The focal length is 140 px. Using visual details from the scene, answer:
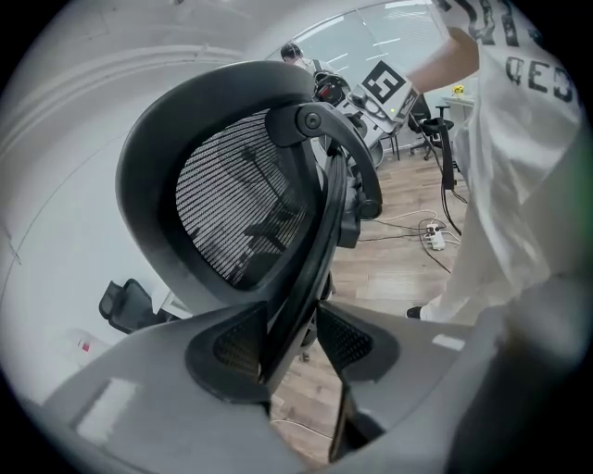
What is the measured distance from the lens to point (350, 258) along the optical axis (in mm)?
1060

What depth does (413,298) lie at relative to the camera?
647 mm

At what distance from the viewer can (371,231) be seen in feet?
3.694

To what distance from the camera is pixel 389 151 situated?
73.79 inches

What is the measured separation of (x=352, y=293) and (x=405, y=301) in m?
0.346

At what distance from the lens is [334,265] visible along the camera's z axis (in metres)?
1.096

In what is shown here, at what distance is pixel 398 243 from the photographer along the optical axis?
920 millimetres

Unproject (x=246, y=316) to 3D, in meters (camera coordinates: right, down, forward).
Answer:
(-0.026, 0.047, 0.069)

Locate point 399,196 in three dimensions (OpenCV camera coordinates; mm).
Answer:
(1096, -378, 1208)

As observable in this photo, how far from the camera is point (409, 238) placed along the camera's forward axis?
90.0 cm

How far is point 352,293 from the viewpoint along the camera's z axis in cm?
87.2

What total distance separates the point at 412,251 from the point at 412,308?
0.413 metres

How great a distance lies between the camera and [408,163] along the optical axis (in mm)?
1478

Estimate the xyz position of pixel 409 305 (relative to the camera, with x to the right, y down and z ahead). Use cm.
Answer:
(69.5, 43.9, 63.9)
